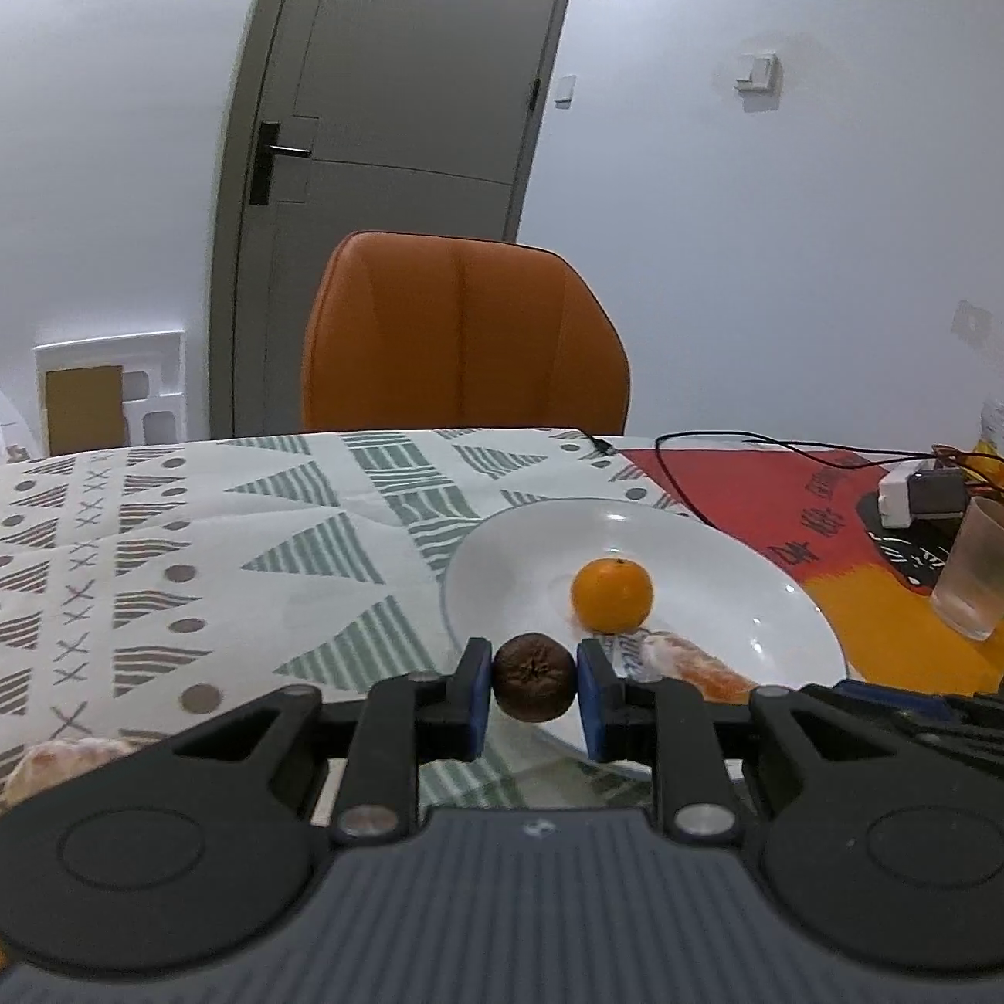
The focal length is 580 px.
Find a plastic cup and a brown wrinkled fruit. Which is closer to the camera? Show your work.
Plastic cup: at (1000, 548), depth ≈ 34.1 cm
Brown wrinkled fruit: at (533, 670), depth ≈ 13.1 cm
Compare the depths: 13.1 < 34.1
Closer to the camera: brown wrinkled fruit
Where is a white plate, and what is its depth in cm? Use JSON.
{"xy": [721, 594], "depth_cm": 33.0}
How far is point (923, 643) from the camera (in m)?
0.361
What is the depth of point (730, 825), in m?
0.058
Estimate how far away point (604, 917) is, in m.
0.045
